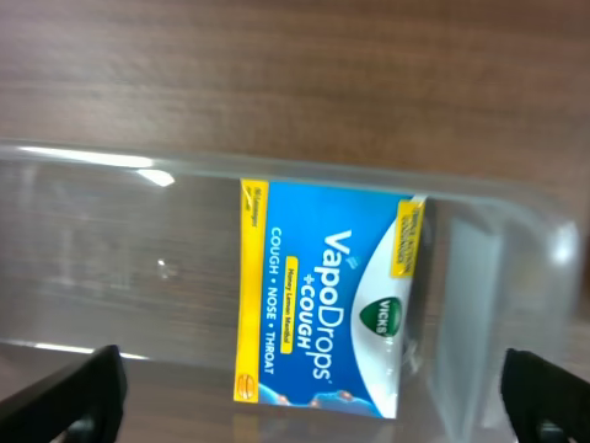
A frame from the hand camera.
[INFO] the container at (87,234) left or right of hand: left
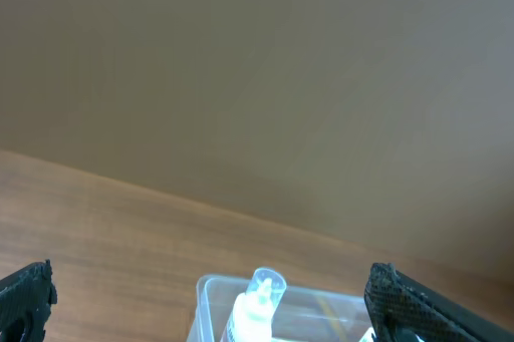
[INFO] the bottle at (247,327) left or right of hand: right
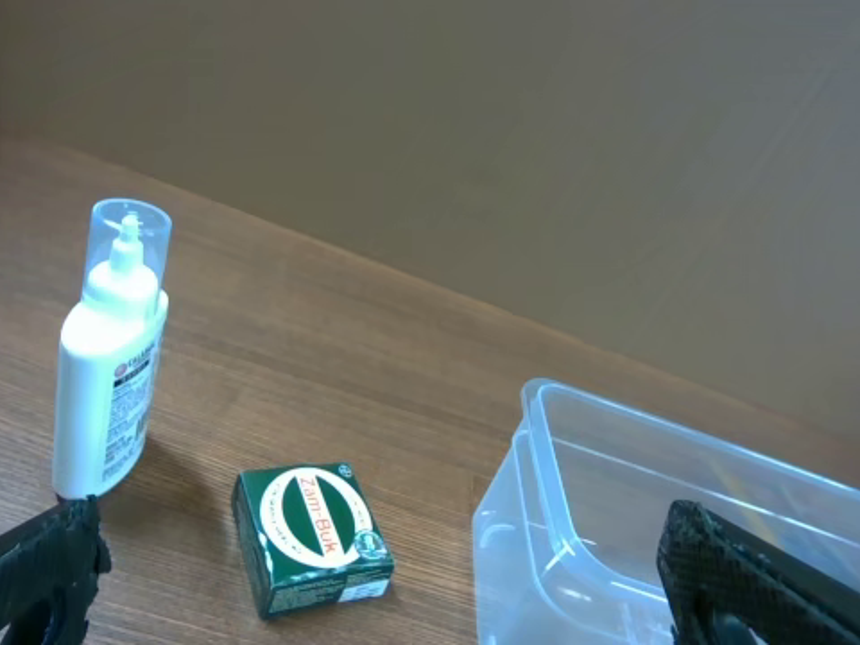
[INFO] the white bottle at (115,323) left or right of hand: left
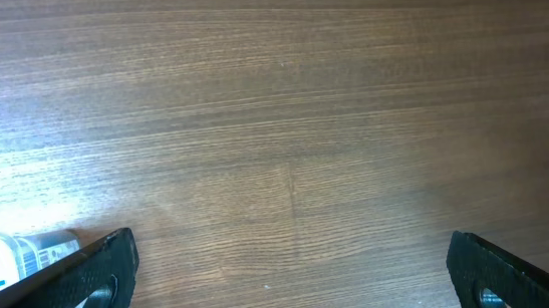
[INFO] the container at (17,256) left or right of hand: left
